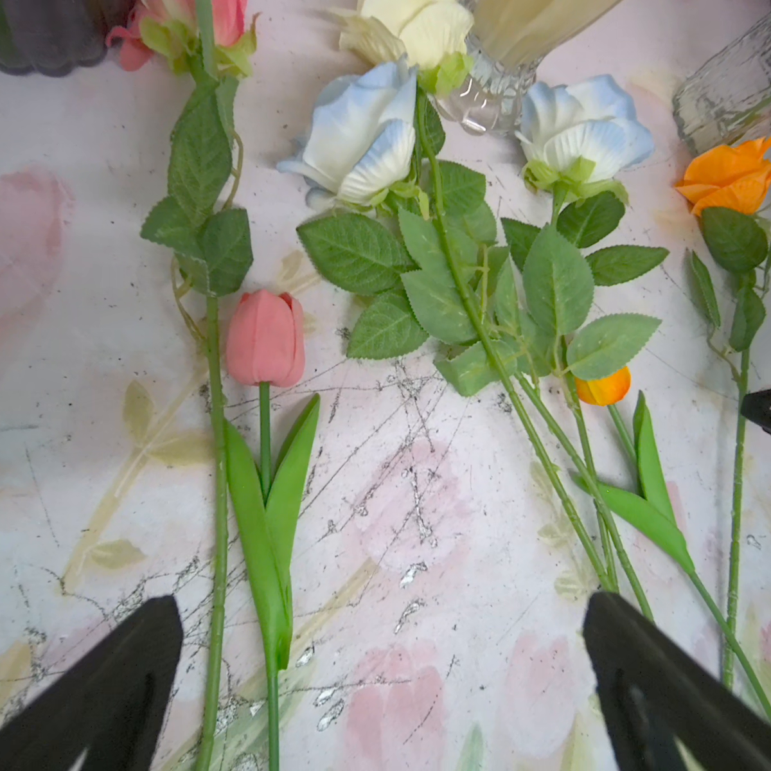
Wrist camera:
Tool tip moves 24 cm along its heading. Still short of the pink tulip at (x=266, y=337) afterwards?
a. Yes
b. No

b.

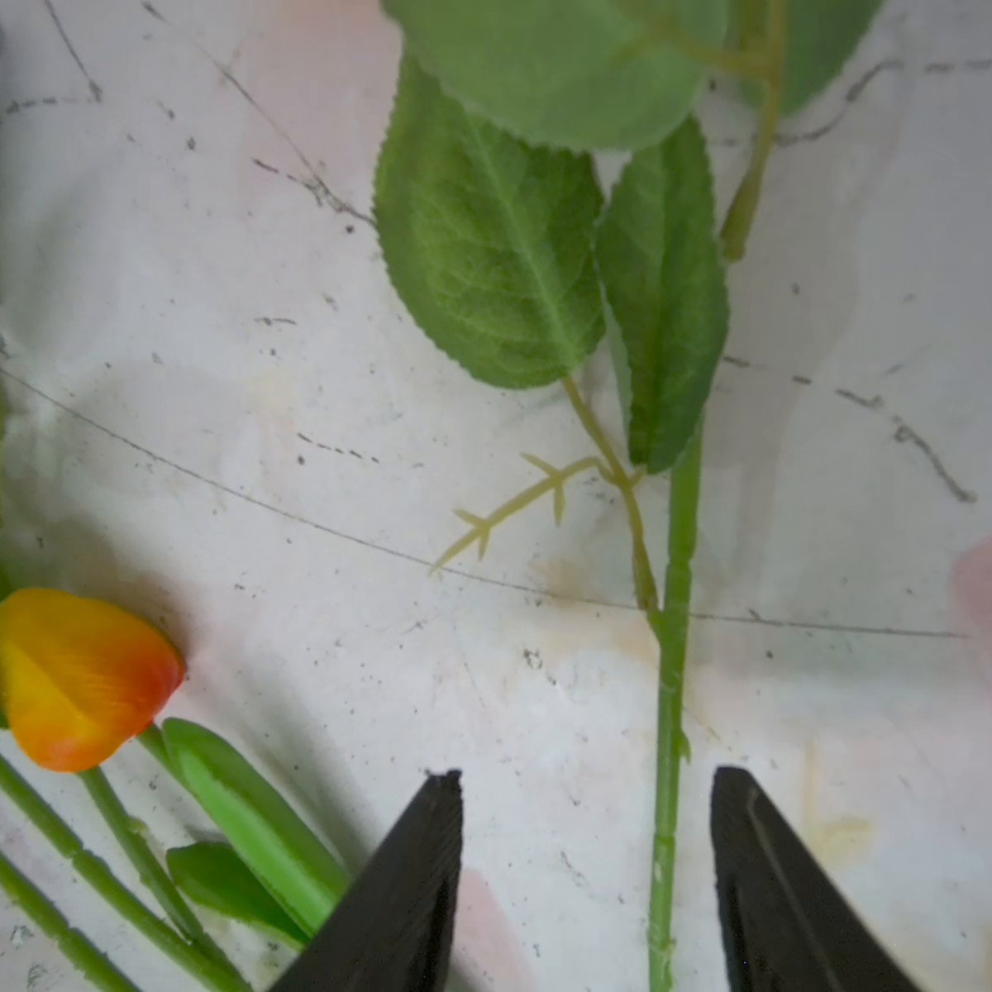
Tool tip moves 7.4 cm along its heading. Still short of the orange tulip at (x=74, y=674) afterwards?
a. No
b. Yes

a.

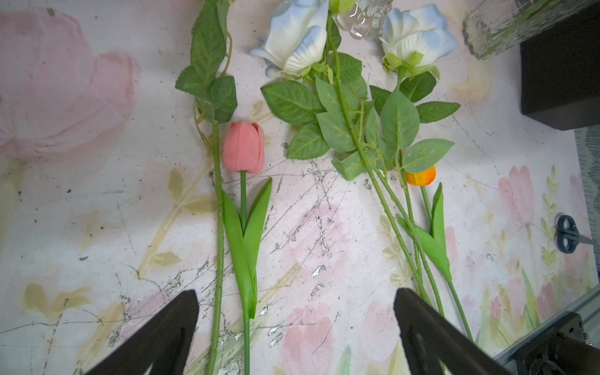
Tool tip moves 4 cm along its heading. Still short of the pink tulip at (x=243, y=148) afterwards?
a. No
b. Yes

b.

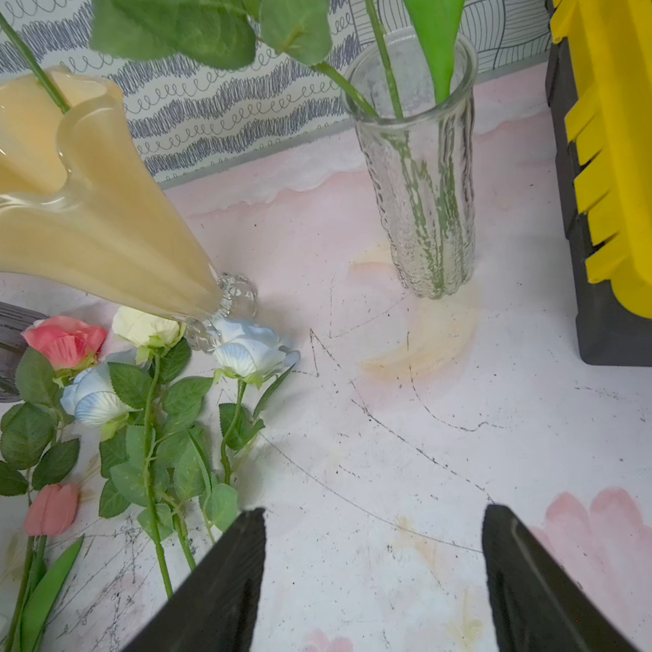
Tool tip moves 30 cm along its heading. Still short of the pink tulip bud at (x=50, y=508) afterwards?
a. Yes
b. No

b.

